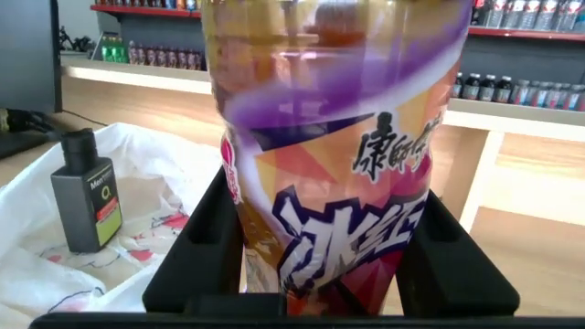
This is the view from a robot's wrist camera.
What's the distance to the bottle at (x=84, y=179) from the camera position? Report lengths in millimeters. approx. 317 mm
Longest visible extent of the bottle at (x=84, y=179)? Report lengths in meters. approx. 0.138 m
